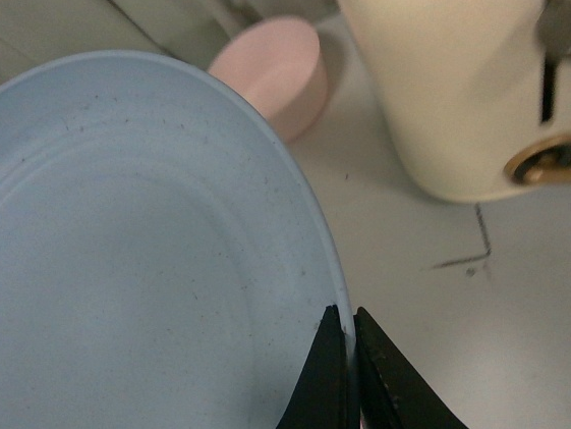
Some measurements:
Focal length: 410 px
Operator: distance from the point at (527, 247) to the point at (169, 417)? Answer in centimeters. Leave out the unit.
Robot: 20.4
Operator: Say how far the point at (513, 184) is from the point at (432, 319). Answer in centimeters. Leave out the unit.
Robot: 8.7
Operator: Please report the distance between the lens and the point at (119, 279). Answer in centimeters. Leave out the unit.
Robot: 14.5
Operator: How distant is the point at (119, 279) from the point at (383, 228)? Answer in centimeters. Leave out the unit.
Robot: 17.7
